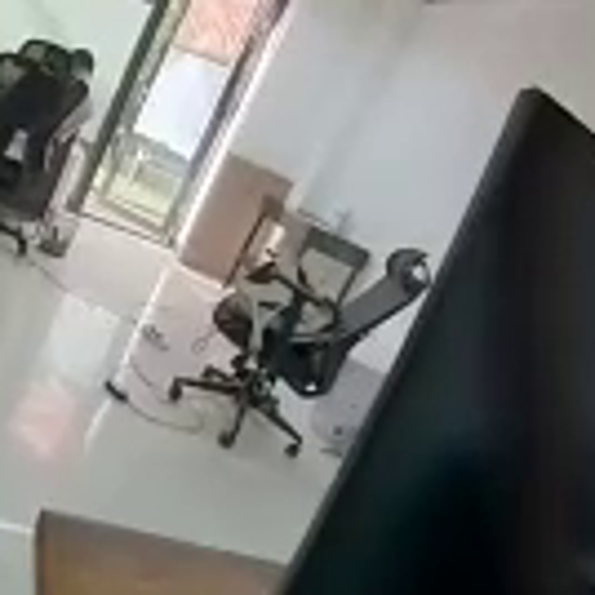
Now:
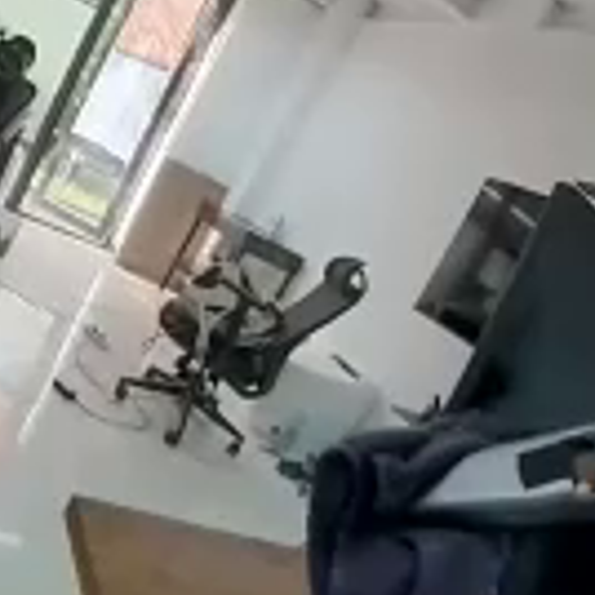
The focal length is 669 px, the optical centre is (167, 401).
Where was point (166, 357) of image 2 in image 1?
[222, 356]
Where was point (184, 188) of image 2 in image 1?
[247, 184]
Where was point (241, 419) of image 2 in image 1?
[301, 419]
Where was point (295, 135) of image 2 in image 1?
[360, 125]
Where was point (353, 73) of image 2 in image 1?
[417, 59]
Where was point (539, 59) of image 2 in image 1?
out of view
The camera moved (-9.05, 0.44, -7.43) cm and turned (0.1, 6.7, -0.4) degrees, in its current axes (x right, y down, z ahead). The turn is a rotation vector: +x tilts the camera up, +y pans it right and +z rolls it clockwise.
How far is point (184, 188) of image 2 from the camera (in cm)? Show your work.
Same point in image 1: (247, 184)
Lens distortion: too large to triangulate
Depth ≈ 499.1 cm
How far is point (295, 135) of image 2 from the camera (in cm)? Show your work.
Same point in image 1: (360, 125)
Lens distortion: too large to triangulate
Depth ≈ 486.6 cm
